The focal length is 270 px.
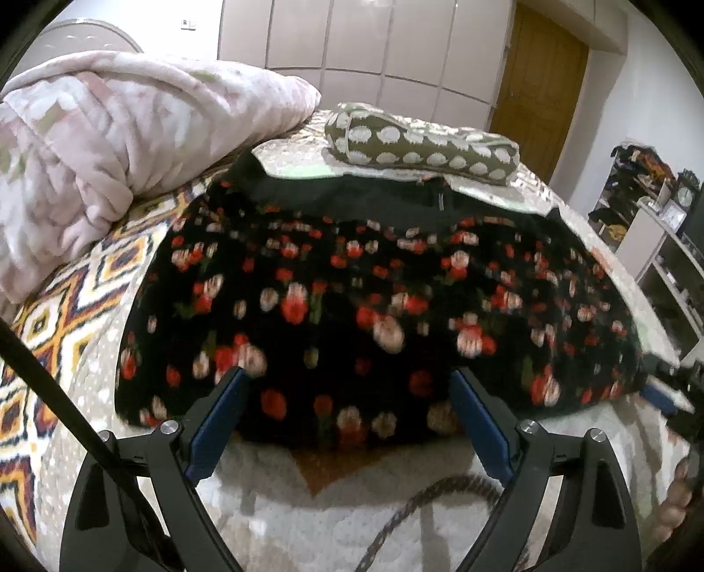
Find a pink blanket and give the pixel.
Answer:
[110, 154]

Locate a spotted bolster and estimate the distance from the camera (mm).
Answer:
[422,145], 431 mm

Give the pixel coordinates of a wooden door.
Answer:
[541, 74]

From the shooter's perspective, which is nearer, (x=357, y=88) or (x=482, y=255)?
(x=482, y=255)

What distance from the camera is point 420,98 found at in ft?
5.152

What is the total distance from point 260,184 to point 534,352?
296mm

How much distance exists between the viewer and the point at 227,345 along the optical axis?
0.122m

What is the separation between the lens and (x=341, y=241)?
23.2cm

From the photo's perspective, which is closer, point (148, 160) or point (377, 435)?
point (377, 435)

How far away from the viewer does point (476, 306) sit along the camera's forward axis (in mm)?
162

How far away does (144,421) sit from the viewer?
0.105 meters

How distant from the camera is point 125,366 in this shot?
0.115 m

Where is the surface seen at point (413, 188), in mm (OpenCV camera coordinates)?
(82, -136, 323)

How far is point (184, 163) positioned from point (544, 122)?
10.731ft

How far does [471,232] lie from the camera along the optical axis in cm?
23.4

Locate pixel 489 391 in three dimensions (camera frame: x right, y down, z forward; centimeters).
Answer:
(6.7, 4.6, 11.1)

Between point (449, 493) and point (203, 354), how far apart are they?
0.159 m

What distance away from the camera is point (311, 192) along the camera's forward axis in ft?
0.913

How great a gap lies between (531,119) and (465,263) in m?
3.087

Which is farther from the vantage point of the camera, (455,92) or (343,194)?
(455,92)
